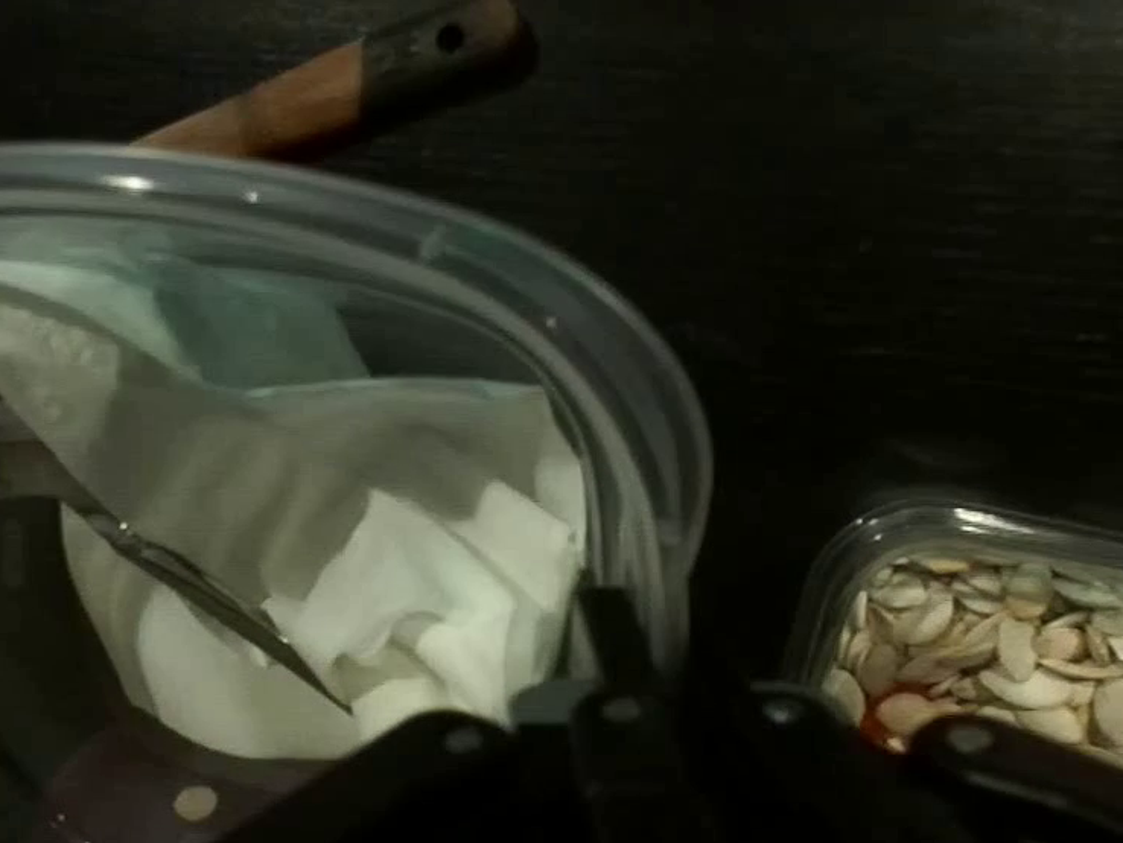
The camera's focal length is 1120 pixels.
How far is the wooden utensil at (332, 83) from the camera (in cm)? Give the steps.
Physical size ~ 2.4 cm
Edge pixels: (322, 55), (350, 134)
Size in the image = sqrt((350 - 322)**2 + (134 - 55)**2) = 84 px
Depth = focal length * physical size / size in the image = 1120 * 2.4 / 84 = 32.0 cm
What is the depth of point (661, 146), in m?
0.330
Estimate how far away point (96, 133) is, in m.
0.377
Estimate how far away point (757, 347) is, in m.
0.339
